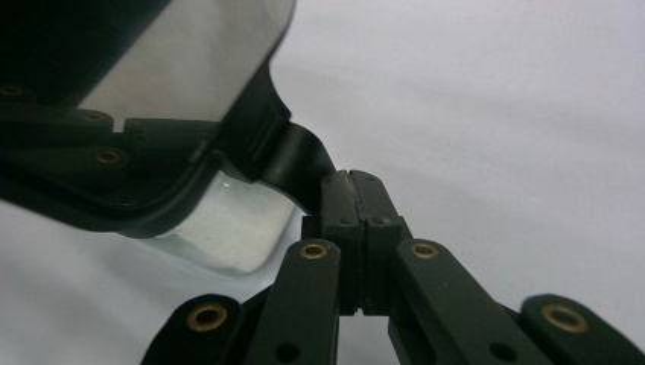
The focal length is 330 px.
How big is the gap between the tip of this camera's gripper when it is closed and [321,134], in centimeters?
6.8

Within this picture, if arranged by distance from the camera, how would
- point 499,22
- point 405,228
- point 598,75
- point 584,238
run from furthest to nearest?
point 499,22
point 598,75
point 584,238
point 405,228

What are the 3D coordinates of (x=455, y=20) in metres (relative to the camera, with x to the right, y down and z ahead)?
(0.076, -0.092, 0.185)

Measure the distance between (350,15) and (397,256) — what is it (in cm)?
18.1

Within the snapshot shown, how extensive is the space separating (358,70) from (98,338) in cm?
18.5

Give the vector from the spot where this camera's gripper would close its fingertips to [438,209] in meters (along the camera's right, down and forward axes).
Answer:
(0.041, 0.003, 0.027)

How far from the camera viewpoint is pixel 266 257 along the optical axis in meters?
0.140

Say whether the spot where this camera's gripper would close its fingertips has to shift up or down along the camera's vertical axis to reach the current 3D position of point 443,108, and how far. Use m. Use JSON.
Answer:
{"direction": "up", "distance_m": 0.045}

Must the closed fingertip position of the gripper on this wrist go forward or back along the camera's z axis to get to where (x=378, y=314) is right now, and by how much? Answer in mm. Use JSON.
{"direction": "back", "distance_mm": 31}

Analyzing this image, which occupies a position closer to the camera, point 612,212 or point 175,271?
point 612,212

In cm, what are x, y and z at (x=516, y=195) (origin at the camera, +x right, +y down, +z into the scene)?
(8.0, 0.5, 13.5)

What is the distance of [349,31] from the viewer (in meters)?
0.201

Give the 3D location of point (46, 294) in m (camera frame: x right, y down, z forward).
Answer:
(-0.139, 0.056, 0.166)

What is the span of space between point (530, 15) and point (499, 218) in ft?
0.388

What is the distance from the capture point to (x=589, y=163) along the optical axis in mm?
134

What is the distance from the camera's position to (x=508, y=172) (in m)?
0.140

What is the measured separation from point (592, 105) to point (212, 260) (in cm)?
18.1

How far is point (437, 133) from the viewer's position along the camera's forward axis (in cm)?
15.6

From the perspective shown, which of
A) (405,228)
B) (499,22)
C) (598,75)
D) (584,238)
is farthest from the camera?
(499,22)

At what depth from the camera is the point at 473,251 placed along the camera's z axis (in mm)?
129

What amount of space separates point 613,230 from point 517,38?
104 millimetres

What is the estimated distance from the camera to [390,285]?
0.259 feet

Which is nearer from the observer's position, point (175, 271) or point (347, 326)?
point (347, 326)

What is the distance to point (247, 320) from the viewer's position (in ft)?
0.192

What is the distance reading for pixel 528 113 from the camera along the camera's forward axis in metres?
0.150

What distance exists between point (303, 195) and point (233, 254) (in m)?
0.062
